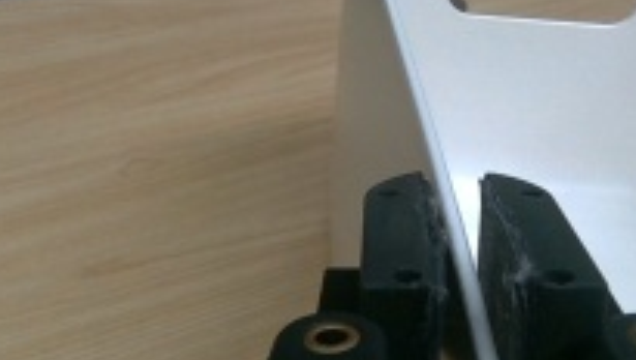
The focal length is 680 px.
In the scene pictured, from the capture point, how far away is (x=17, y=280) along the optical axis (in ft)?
0.887

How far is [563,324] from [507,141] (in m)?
0.240

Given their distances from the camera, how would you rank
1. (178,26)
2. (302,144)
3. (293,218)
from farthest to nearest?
(178,26) → (302,144) → (293,218)

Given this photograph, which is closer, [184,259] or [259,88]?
[184,259]

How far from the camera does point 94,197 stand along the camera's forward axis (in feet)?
1.017

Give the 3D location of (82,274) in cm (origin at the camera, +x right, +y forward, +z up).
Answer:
(-9.2, 27.4, -3.8)

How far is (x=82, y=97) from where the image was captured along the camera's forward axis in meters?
0.369

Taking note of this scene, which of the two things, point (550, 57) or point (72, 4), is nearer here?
point (550, 57)

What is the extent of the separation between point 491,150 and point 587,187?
0.050 m

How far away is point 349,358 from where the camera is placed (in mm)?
68

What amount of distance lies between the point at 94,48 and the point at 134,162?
0.113 m

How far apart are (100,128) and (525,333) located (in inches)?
12.11

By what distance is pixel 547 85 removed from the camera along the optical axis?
0.290 metres

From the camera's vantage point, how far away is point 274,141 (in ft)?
1.148

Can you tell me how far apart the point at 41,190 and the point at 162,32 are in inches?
6.04

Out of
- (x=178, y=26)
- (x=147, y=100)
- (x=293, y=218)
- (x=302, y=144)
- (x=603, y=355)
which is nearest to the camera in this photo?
(x=603, y=355)

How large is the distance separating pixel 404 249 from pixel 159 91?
0.314m

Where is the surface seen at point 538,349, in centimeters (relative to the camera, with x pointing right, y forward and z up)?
(2.5, 7.4, -1.9)

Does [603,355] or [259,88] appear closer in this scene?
[603,355]

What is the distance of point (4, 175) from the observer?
318 mm

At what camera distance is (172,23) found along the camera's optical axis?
440 millimetres

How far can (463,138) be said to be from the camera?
0.996 feet

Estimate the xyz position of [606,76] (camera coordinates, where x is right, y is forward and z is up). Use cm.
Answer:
(12.7, 28.6, 4.6)
